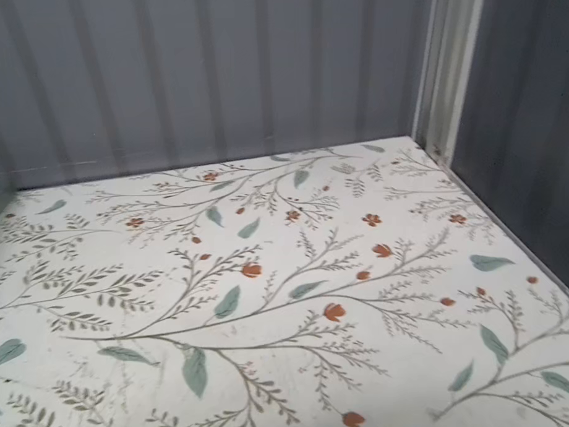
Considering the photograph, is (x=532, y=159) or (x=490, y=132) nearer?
(x=532, y=159)

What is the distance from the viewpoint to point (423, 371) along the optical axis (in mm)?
247

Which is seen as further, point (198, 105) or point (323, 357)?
point (198, 105)

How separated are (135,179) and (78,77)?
0.11 meters

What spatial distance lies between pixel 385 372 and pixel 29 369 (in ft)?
0.73

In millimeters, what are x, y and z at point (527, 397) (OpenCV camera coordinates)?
(138, 98, 230)

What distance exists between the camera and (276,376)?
25.0cm

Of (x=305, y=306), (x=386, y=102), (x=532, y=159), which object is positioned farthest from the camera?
(x=386, y=102)

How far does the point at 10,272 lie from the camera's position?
33.7 cm

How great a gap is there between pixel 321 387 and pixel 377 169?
0.816 feet

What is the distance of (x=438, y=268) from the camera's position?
0.32 meters

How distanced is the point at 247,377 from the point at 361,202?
0.20 metres

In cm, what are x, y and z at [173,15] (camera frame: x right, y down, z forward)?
(-10.7, -17.8, 41.1)

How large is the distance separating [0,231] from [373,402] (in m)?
0.35

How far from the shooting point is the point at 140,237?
0.36m

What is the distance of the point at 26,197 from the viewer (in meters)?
0.42

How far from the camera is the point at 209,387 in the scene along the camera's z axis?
0.25m

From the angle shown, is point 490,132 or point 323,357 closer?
point 323,357

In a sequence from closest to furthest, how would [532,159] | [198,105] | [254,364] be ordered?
[254,364] < [532,159] < [198,105]

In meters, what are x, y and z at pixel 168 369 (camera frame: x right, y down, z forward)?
(-0.072, 0.091, 0.259)

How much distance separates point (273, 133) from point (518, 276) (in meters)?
0.30

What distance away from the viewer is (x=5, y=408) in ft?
0.80

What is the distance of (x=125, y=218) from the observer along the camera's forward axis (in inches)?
15.22
